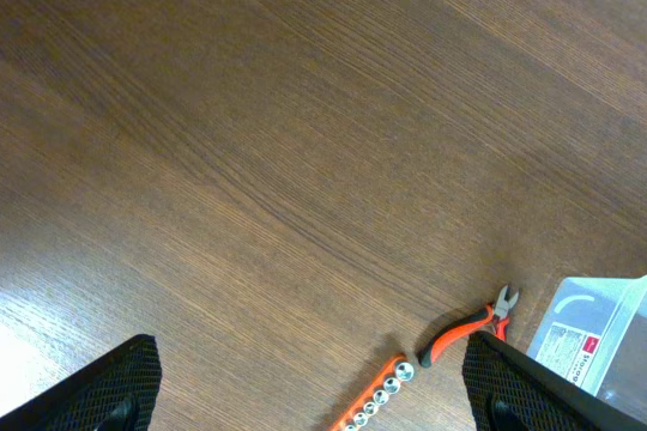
### Lateral offset, tool tip to the handle at <446, 334>, in cm? Number only. Positive means right.
+11.9

### what sideways move puts the gripper in line with the container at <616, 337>, in cm? Number only. Positive means right.
+20.9

### How far forward, along the gripper's axis, is the handle at <446, 334> from the tips of the jaws, in cm? Number only.
19.9

